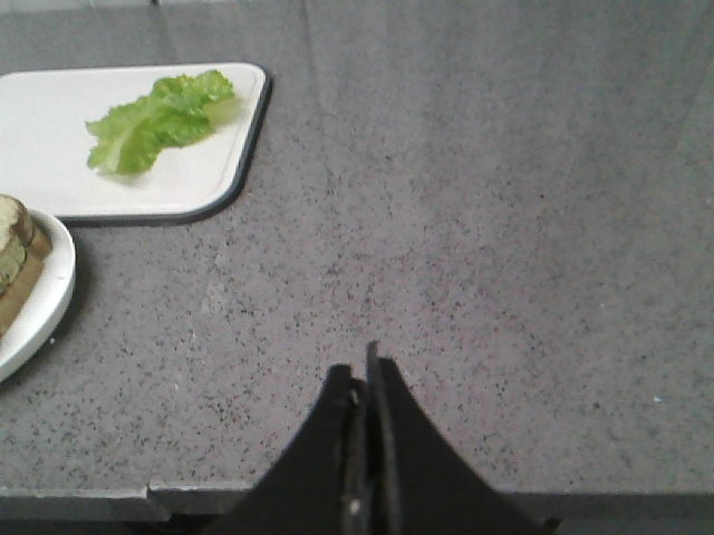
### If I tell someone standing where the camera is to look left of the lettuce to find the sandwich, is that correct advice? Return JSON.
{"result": "yes"}

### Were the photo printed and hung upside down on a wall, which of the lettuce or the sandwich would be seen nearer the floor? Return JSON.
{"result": "the lettuce"}

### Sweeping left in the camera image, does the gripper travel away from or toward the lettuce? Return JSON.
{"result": "toward"}

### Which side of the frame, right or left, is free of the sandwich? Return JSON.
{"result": "right"}

